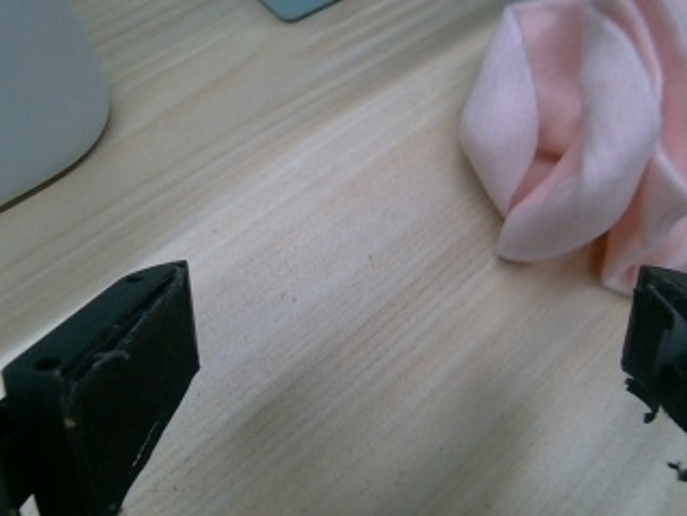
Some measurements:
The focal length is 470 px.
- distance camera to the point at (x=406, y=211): 146 mm
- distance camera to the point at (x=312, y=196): 148 mm
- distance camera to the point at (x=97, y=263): 138 mm
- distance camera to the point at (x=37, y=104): 129 mm
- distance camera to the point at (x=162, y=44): 179 mm
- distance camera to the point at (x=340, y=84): 170 mm
